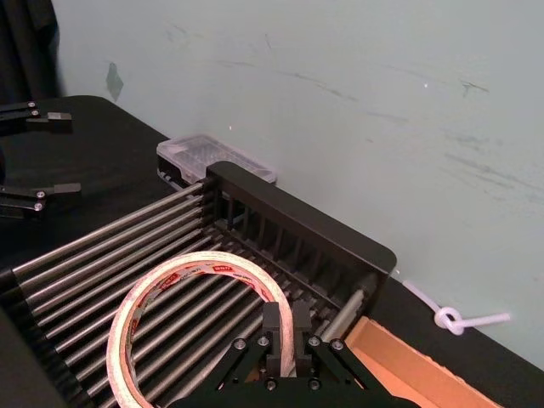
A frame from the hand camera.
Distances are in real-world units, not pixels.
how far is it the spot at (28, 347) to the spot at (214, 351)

roughly 13.5 centimeters

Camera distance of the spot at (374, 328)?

roughly 28.4 centimeters

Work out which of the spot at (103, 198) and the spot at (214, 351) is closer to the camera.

the spot at (214, 351)

